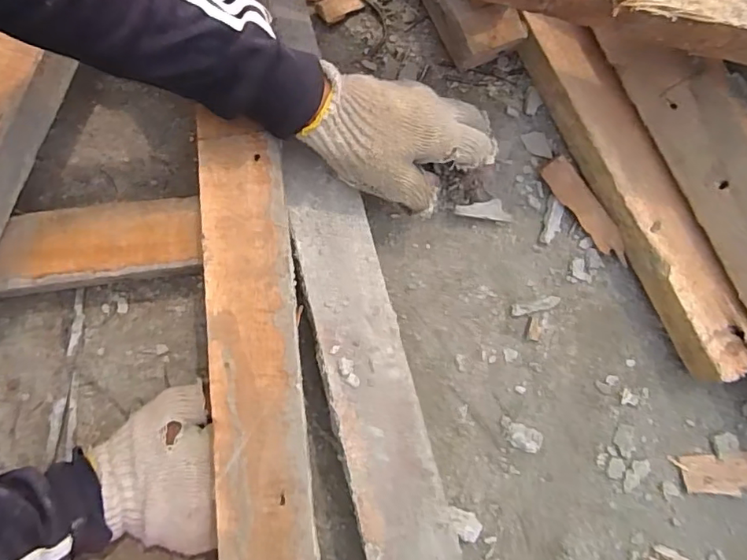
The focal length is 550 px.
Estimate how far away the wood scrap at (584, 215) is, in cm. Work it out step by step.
Edge pixels: (550, 160), (624, 262)
Physical span ≈ 10.4 cm
Apparent span = √((624 - 550)² + (262 - 160)²) = 126 px
Distance = focal length × physical span / apparent span = 550 × 10.4 / 126 = 45.4 cm
